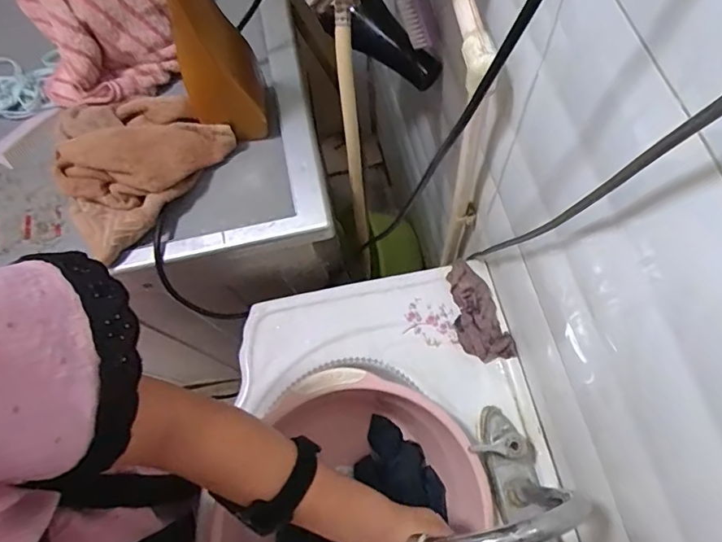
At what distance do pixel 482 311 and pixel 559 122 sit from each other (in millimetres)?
287

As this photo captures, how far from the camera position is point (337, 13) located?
53.8 cm

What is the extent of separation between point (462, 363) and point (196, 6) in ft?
1.73

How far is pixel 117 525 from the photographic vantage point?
1.580ft

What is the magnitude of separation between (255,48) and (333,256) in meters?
0.31

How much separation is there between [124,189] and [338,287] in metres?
0.30

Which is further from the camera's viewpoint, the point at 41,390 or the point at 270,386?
the point at 270,386

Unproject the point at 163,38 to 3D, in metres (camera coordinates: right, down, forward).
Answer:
(-0.258, -0.304, 0.640)

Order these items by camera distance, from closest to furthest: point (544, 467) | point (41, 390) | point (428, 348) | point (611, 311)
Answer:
point (41, 390) < point (611, 311) < point (544, 467) < point (428, 348)

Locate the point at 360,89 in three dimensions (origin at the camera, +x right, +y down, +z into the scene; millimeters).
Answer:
(0, -586, 1571)

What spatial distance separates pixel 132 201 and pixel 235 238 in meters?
0.14

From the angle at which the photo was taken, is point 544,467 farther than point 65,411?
Yes

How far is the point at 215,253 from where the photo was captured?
1.975 ft

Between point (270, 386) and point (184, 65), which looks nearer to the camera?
point (184, 65)

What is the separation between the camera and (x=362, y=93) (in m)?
1.59

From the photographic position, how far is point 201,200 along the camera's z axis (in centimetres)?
62.7

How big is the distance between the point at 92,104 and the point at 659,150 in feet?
2.18

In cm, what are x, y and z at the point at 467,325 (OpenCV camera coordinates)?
(14.5, 7.2, 66.2)

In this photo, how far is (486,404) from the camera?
2.135 feet

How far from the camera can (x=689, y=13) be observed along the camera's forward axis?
23.0cm

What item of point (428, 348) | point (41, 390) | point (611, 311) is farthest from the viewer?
point (428, 348)

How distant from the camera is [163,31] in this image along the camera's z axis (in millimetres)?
650

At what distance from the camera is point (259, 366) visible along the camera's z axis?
0.68m
